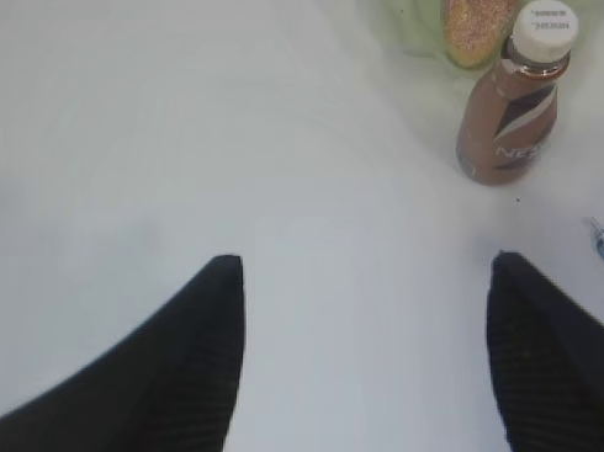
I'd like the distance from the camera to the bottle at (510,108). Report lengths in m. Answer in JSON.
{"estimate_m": 0.362}
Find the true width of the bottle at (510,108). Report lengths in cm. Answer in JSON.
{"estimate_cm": 4.9}
